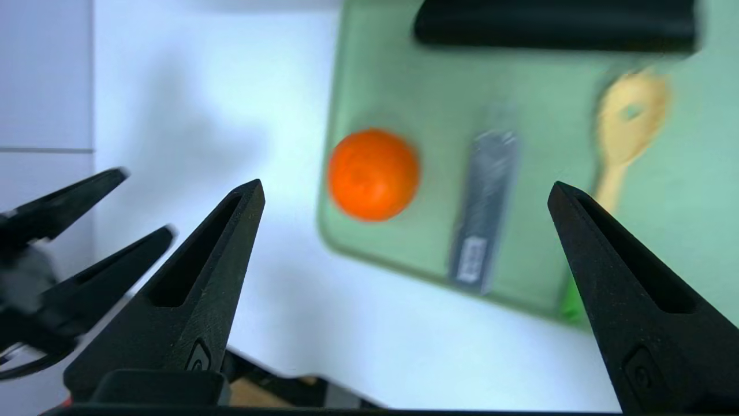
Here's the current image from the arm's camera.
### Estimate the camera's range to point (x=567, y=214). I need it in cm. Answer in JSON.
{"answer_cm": 10.6}

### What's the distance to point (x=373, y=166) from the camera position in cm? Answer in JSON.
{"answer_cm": 26.7}

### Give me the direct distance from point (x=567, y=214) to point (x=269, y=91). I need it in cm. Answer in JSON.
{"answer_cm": 35.7}

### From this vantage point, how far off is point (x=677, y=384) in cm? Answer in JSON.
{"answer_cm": 6.3}

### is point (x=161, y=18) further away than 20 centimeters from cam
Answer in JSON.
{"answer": true}

